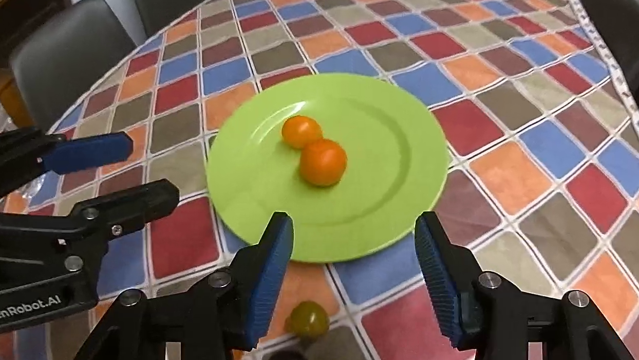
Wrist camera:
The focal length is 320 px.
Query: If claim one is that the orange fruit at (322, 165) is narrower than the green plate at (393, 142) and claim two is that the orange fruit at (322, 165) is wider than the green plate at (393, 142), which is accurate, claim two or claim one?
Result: claim one
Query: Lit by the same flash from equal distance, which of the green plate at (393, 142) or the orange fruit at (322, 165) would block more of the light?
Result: the green plate
